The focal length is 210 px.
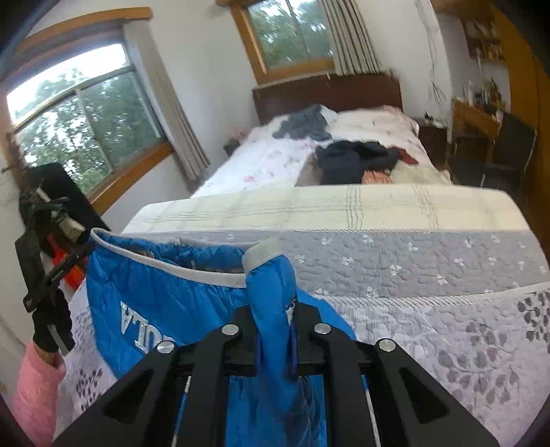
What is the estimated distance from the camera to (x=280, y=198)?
0.568 m

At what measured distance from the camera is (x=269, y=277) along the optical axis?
0.307ft

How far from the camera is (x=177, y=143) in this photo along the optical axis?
1784 mm

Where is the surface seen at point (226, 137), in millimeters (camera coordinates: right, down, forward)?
(-666, -1314, 2608)

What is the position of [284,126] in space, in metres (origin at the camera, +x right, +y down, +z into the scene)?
(0.091, -1.110, 1.979)

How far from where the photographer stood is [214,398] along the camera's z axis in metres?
0.043

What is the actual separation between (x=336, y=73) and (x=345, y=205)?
2209 millimetres

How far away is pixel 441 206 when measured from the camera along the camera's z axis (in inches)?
14.51

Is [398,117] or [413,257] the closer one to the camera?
[413,257]

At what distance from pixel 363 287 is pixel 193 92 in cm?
260.1

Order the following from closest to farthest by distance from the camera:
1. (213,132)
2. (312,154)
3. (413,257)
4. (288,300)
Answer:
(288,300)
(413,257)
(312,154)
(213,132)

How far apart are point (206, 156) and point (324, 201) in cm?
198.9

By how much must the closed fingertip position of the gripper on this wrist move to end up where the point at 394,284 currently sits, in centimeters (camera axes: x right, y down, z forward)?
(18.7, 4.2, 16.0)

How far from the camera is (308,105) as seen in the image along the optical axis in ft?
6.999

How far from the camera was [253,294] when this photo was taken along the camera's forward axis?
0.297 feet

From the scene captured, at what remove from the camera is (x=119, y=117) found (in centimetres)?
133.2

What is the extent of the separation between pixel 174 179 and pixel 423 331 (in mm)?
2222

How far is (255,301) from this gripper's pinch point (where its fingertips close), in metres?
0.042

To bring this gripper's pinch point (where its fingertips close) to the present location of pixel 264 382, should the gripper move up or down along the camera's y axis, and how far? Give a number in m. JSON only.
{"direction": "down", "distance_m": 0.030}

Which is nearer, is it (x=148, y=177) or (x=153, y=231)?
(x=153, y=231)

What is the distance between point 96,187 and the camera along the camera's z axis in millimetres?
1248

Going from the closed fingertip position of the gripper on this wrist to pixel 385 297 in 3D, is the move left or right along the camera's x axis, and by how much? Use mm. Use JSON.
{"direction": "right", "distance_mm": 166}

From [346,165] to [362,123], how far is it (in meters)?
1.527

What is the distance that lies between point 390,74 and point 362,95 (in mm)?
462

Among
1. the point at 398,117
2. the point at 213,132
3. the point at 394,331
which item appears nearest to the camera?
the point at 394,331

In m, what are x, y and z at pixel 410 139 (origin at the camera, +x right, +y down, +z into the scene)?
(1.091, -0.766, 1.314)

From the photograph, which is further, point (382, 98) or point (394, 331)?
point (382, 98)
